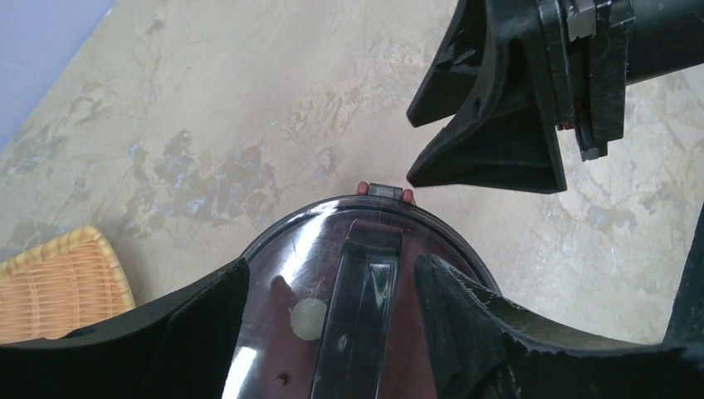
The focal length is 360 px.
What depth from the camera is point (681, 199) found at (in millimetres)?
355

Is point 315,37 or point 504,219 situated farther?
point 315,37

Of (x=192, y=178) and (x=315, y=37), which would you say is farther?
(x=315, y=37)

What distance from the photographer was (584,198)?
1.181 feet

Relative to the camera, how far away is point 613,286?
33.8 cm

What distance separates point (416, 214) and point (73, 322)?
0.36 metres

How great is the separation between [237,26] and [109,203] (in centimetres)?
25.1

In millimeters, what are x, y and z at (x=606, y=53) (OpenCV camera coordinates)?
(79, -47, 113)

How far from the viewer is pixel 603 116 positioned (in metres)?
0.14

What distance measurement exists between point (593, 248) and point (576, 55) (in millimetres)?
290

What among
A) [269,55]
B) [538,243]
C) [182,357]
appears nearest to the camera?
[182,357]

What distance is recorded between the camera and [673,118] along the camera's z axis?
14.77 inches

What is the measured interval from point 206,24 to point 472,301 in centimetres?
46.8

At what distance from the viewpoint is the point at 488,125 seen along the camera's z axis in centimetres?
16.4

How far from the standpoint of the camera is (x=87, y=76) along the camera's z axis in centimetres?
42.4

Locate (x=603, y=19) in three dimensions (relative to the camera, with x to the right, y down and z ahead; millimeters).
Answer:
(71, -52, 101)

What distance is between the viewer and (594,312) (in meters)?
0.33
